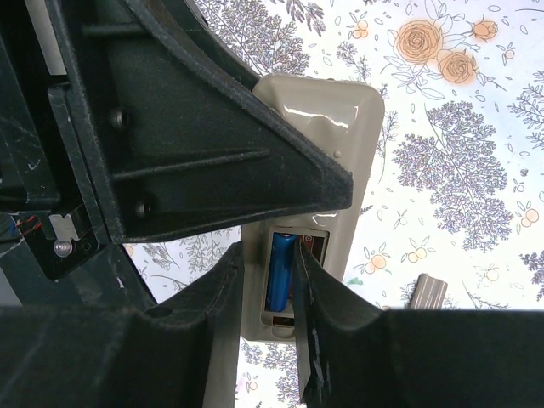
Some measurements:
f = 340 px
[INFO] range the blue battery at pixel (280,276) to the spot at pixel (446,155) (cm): 21.8
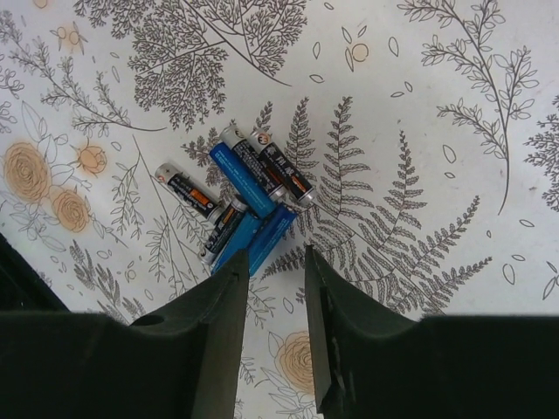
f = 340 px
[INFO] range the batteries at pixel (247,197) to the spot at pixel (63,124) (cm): 12.8
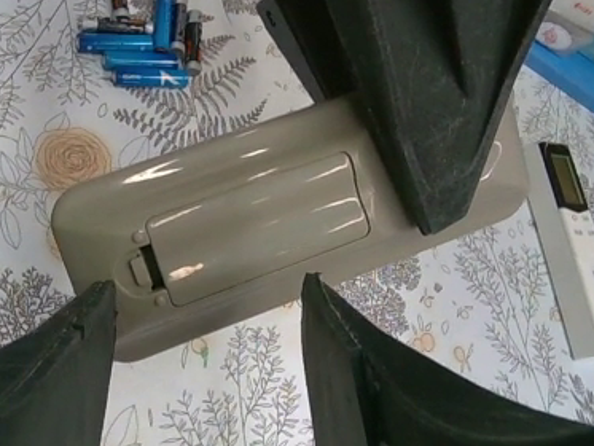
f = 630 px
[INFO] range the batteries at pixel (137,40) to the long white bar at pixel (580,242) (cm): 31.9
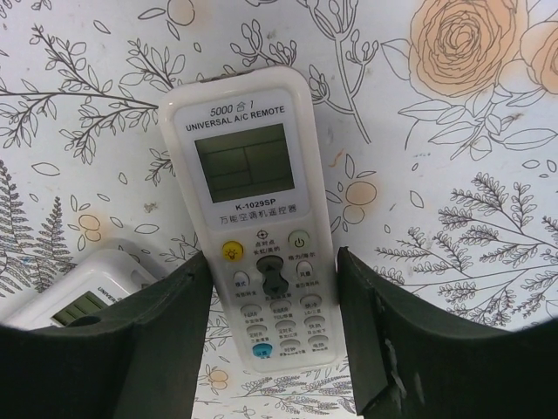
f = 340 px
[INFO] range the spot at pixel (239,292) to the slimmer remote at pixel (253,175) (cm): 5.0
